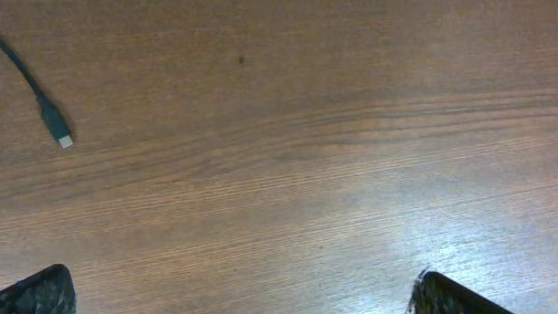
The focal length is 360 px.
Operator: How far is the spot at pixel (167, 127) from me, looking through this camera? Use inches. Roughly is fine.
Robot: 11 inches.
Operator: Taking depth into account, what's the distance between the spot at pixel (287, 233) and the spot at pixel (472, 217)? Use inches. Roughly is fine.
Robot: 8 inches.
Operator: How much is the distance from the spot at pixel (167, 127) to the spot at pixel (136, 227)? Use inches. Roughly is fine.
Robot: 3 inches.
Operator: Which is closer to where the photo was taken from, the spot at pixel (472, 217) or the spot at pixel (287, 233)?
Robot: The spot at pixel (287, 233).
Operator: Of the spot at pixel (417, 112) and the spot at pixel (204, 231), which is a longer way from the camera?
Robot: The spot at pixel (417, 112).
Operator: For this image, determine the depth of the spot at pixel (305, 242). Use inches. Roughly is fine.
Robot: 13 inches.
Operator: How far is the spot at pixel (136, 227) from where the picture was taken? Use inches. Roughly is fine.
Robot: 11 inches.
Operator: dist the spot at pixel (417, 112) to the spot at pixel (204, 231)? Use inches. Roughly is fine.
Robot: 9 inches.
